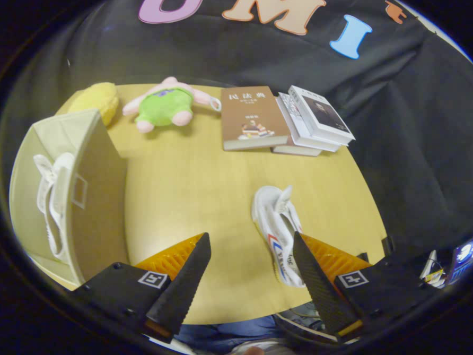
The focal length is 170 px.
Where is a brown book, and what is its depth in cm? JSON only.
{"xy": [252, 119], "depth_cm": 44.8}
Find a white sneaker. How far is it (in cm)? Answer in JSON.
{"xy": [273, 210], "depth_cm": 29.6}
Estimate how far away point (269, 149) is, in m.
0.479
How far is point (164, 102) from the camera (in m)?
0.325
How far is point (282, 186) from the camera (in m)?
0.426
